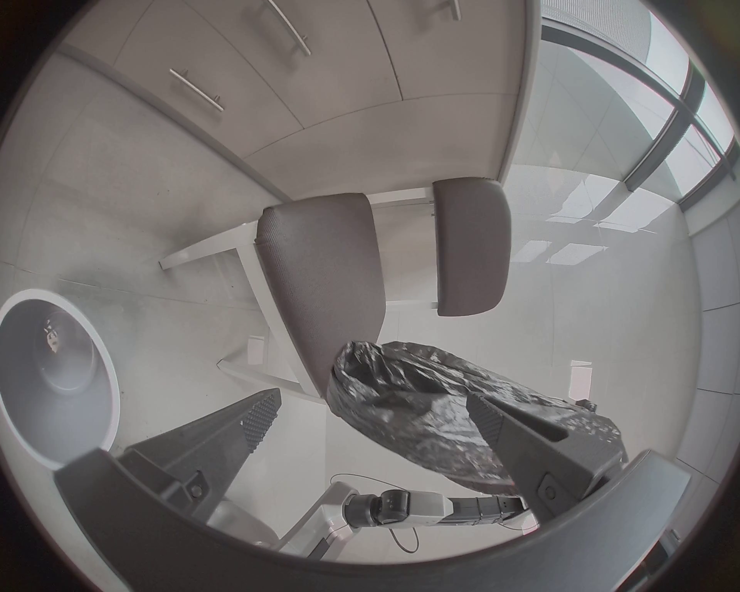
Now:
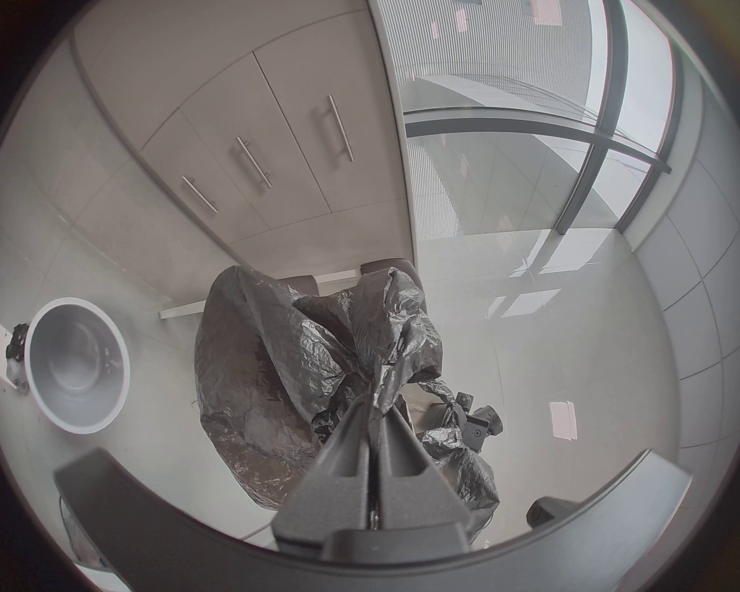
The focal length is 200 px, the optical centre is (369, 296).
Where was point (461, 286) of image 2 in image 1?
[523, 225]
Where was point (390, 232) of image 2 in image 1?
[480, 141]
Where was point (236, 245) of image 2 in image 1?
[254, 159]
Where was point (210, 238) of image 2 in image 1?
[219, 156]
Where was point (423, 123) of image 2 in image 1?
out of view
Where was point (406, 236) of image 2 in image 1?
[498, 151]
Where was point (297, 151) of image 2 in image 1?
[362, 0]
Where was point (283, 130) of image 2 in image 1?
out of view
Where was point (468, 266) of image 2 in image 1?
[532, 202]
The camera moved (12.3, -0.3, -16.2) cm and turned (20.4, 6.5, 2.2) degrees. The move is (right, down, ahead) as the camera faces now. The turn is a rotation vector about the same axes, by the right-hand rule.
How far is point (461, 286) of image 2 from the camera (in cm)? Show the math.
In image 1: (523, 225)
Lens distortion: too large to triangulate
Estimated depth ≈ 120.6 cm
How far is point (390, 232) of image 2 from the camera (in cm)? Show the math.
In image 1: (480, 141)
Lens distortion: too large to triangulate
Estimated depth ≈ 62.8 cm
